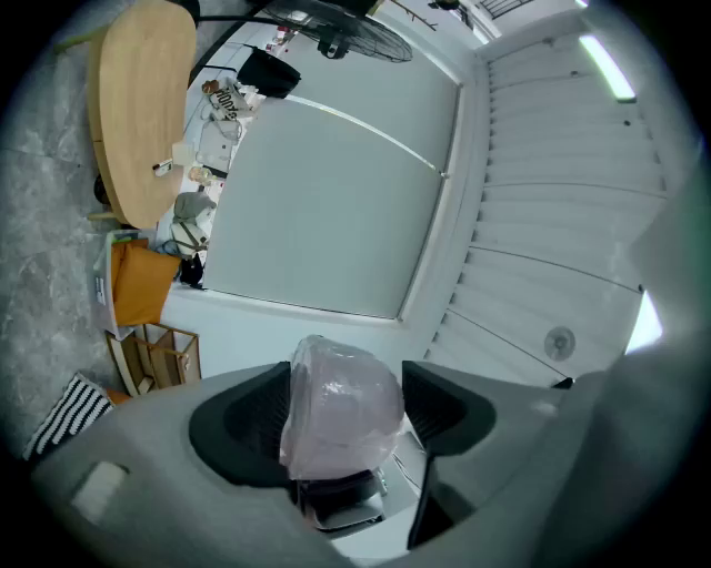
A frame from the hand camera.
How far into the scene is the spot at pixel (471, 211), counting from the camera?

1576 mm

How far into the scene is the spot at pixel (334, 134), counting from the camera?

1186 mm

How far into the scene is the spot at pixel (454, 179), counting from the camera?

1573 mm

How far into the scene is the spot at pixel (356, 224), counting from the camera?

1450 mm

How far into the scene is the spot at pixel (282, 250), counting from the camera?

1263 mm

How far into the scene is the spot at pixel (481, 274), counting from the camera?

1486 mm

